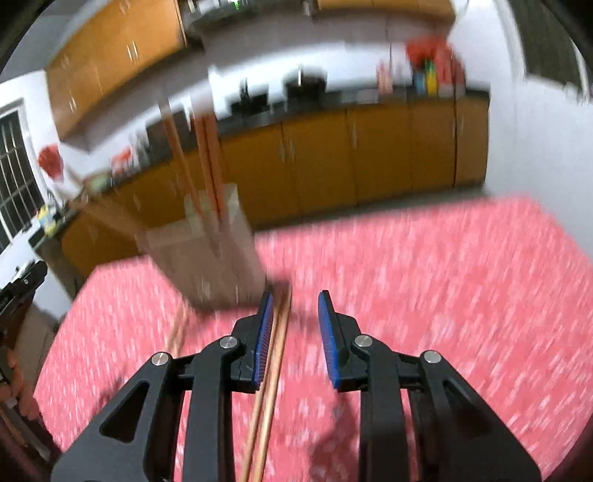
<question>In this picture, how far from the camera is the surface at 355,48? Measure in metres.</question>
<answer>1.27 m.</answer>
<question>From the camera, how far is the surface at 165,92? Measure in metres.</question>
<answer>1.41 m.</answer>
<question>Distance from the surface at 139,195 to the surface at 355,48? Measure in metres.</question>
<answer>1.99 m.</answer>
<question>How far is the surface at 165,92 from the surface at 196,342? Measure in metres.</question>
<answer>2.05 m.</answer>
<question>From the viewpoint of this shot, is the surface at 245,67 under 0.63 m away? Answer yes or no.</question>
<answer>No.</answer>
<question>In this picture, how far from the camera is the surface at 282,307? Measure in metres.</question>
<answer>0.28 m.</answer>
